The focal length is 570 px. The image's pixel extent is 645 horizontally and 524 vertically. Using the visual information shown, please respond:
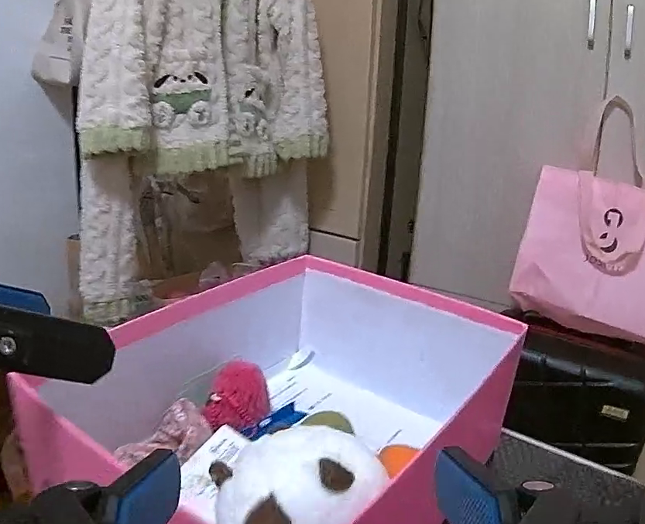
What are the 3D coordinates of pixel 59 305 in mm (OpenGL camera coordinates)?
(-789, -116, -1609)

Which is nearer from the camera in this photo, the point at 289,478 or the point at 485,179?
the point at 289,478

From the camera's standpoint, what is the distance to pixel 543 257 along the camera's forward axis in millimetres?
967

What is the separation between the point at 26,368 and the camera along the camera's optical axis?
0.482ft

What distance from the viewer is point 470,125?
109.8cm

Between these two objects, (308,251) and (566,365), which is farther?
(308,251)

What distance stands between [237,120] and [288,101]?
0.132m

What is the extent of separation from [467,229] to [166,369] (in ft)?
2.865

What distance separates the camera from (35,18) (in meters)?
1.327

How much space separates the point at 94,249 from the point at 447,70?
775 millimetres

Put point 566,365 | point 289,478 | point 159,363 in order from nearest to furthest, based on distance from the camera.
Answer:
1. point 289,478
2. point 159,363
3. point 566,365

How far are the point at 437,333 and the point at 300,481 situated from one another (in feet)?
0.780

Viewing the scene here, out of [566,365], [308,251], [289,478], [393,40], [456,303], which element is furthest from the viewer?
[308,251]

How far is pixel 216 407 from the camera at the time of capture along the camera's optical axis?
400 mm

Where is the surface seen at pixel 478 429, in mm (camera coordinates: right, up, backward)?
(101, -105, -350)

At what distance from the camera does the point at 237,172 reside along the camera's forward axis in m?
1.193

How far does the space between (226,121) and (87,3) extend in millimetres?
532

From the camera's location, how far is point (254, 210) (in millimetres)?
1375

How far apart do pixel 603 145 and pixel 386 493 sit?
0.956 metres

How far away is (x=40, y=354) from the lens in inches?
5.91

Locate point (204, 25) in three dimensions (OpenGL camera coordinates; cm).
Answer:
(-21.9, 45.8, -102.8)

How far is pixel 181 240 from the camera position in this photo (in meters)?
1.620

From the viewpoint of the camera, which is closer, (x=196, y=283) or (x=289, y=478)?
(x=289, y=478)
